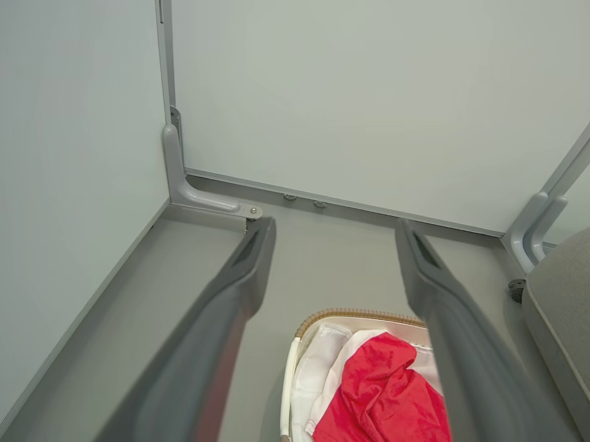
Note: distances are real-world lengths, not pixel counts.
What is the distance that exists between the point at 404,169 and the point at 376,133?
0.407 feet

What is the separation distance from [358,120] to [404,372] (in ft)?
1.716

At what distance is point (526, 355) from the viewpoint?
0.608 meters

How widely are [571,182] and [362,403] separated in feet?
2.604

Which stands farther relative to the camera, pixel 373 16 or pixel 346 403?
pixel 373 16

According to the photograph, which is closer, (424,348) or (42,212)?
(42,212)

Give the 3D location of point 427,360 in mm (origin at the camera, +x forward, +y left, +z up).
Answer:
(493, -226, -239)

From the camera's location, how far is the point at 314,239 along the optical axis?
804mm

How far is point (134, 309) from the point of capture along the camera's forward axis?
0.593 meters

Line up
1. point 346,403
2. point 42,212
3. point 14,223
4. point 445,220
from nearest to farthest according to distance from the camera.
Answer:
point 14,223
point 42,212
point 346,403
point 445,220

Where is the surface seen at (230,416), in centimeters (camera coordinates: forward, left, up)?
(47.5, 9.7, -30.2)

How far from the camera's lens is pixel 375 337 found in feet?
1.548

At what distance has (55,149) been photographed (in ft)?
1.194

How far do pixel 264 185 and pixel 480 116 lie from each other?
558 mm

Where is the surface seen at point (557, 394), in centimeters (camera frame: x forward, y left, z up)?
(53.4, -52.1, -35.0)

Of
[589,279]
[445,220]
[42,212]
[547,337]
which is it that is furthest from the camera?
[445,220]

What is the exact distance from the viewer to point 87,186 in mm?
434

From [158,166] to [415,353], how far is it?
58.9 centimetres

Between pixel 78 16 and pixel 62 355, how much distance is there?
0.499 metres

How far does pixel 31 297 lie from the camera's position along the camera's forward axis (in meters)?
0.376

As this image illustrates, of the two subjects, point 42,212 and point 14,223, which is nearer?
point 14,223

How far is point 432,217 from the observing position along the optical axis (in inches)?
32.56

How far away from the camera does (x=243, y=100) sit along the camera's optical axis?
2.252 feet
